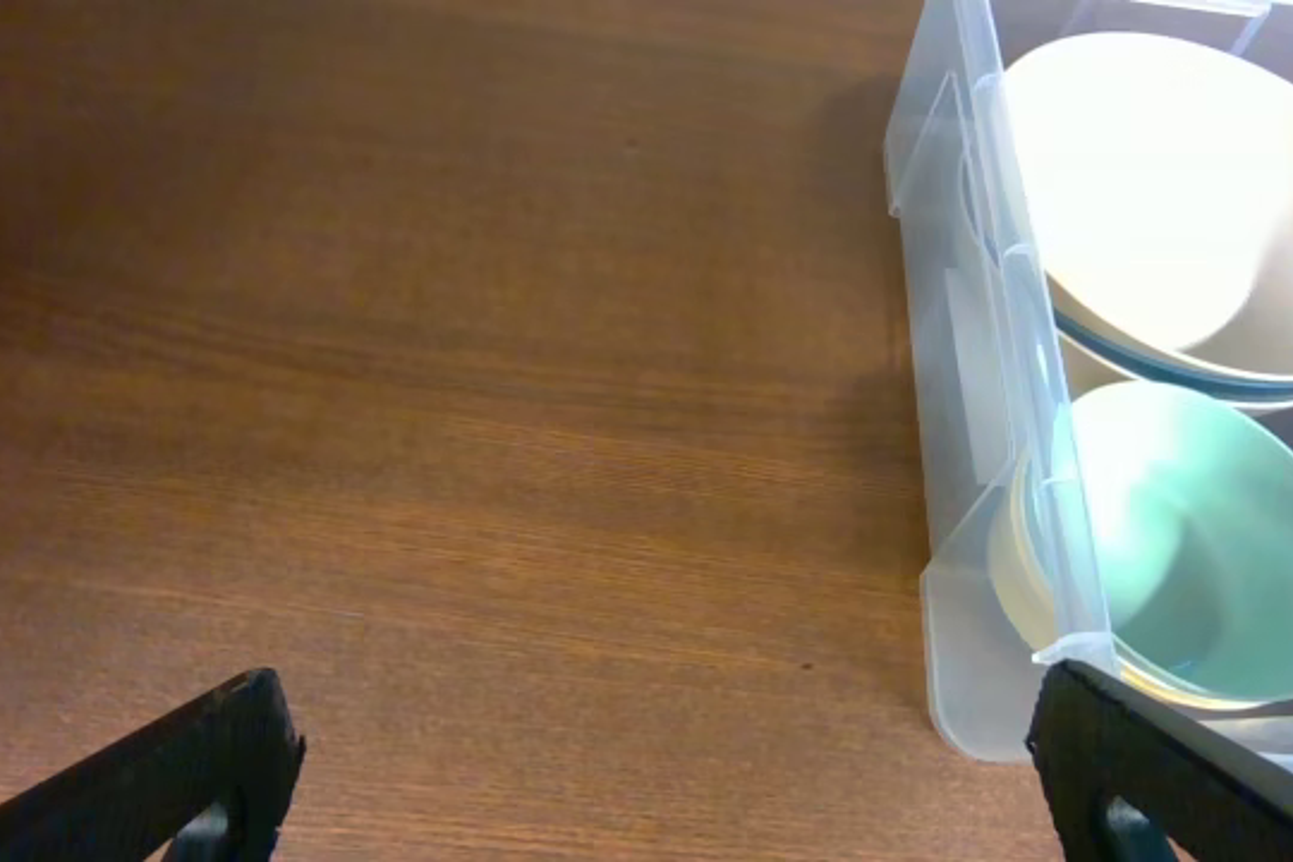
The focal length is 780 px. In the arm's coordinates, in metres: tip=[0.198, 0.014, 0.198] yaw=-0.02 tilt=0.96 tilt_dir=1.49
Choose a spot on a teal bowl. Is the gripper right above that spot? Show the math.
Teal bowl: at (1227, 547)
Spot straight below the gripper: (613, 805)
Offset right in the image ≈ 0.242 m
Offset up in the image ≈ 0.094 m
Image right, in the arm's axes = (cos(yaw), sin(yaw)) = (cos(-0.02), sin(-0.02)) = (1.000, -0.020)
Image up, in the arm's axes = (-sin(yaw), cos(yaw)) = (0.020, 1.000)
Move = offset right × image right + offset up × image up = 0.242 × (1.000, -0.020) + 0.094 × (0.020, 1.000) = (0.244, 0.089) m
Goal = tip + move = (0.198, 0.014) + (0.244, 0.089) = (0.442, 0.103) m
Length of the move = √(0.244² + 0.089²) = 0.260 m
Lined up (within 0.02 m)? 0.260 ≥ 0.02, so no
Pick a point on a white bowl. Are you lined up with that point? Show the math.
White bowl: at (1231, 231)
Spot straight below the gripper: (613, 805)
Offset right in the image ≈ 0.308 m
Offset up in the image ≈ 0.269 m
Image right, in the arm's axes = (cos(yaw), sin(yaw)) = (cos(-0.02), sin(-0.02)) = (1.000, -0.020)
Image up, in the arm's axes = (-sin(yaw), cos(yaw)) = (0.020, 1.000)
Move = offset right × image right + offset up × image up = 0.308 × (1.000, -0.020) + 0.269 × (0.020, 1.000) = (0.313, 0.263) m
Goal = tip + move = (0.198, 0.014) + (0.313, 0.263) = (0.511, 0.277) m
Length of the move = √(0.313² + 0.263²) = 0.409 m
Lined up (within 0.02 m)? 0.409 ≥ 0.02, so no
